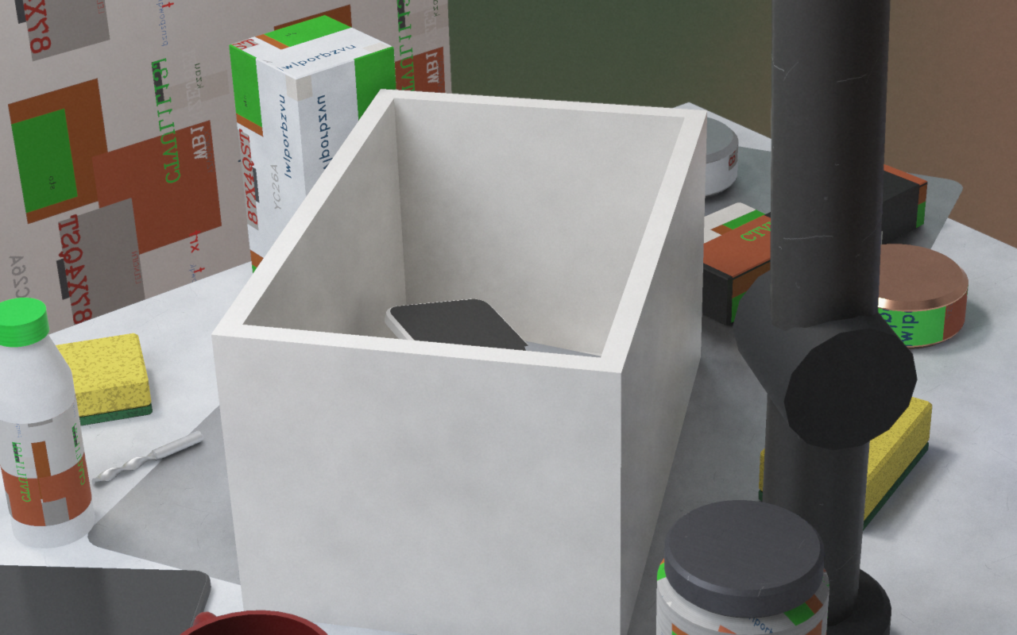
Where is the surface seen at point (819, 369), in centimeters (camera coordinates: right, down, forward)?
(13.7, 2.3, 86.8)

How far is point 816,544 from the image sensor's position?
855 mm

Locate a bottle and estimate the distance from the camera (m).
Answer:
(40, 432), 1.052 m

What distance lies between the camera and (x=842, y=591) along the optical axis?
3.119ft

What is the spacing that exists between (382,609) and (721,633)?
235 mm

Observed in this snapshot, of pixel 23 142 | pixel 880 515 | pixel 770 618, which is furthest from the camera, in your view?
pixel 23 142

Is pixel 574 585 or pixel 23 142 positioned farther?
pixel 23 142

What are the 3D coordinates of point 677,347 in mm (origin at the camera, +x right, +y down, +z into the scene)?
(96, 17, 1118)

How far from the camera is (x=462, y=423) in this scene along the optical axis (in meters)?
0.943

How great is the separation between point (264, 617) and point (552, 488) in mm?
154

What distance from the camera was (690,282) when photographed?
45.34 inches

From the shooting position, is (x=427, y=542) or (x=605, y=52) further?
(x=605, y=52)

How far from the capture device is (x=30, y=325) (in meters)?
1.030

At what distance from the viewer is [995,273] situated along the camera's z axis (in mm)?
1332

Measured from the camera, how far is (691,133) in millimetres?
1134

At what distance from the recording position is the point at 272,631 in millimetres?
893

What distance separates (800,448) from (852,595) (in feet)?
0.319

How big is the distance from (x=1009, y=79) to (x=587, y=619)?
10.397ft
